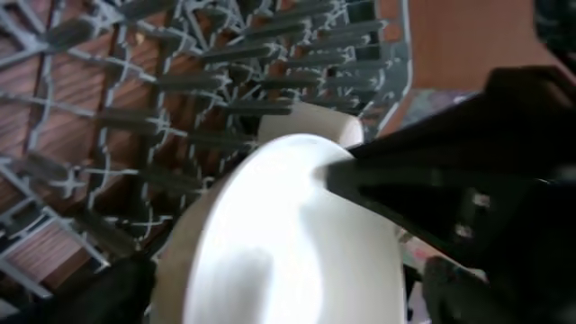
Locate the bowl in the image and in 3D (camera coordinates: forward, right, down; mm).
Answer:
(297, 235), at (150, 5, 37)

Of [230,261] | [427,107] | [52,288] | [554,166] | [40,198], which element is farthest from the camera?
[427,107]

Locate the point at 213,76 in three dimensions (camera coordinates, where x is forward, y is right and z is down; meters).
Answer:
(0.189, -0.048, -0.056)

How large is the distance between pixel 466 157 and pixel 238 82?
0.752ft

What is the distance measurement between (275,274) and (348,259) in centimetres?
4.2

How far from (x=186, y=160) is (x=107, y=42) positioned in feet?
0.358

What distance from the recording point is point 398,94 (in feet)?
1.316

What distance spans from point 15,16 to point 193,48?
115 millimetres

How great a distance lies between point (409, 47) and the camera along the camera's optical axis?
40.4cm

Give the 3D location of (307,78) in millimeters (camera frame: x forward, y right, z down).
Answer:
(287, 18, -83)

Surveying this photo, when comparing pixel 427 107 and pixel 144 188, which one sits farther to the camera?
pixel 427 107

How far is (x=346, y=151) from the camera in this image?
0.132 meters

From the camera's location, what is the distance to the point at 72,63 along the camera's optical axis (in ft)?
0.637

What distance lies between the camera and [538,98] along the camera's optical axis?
4.20 inches

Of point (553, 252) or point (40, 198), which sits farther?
point (40, 198)

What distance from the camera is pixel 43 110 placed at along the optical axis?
18.1cm

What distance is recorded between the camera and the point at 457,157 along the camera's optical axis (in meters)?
0.107

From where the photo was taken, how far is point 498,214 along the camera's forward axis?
0.110 m
